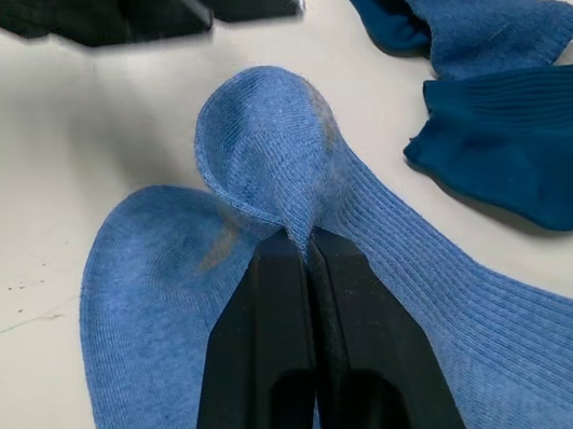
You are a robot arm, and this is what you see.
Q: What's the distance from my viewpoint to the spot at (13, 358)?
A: ~14.2 centimetres
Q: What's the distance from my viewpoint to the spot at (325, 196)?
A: ~10.6 centimetres
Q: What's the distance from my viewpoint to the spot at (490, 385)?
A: ~11.5 centimetres
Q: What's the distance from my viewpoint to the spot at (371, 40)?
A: ~25.9 centimetres
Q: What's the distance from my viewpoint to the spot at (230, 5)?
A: ~15.4 centimetres
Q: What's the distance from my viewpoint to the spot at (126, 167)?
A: ~19.5 centimetres
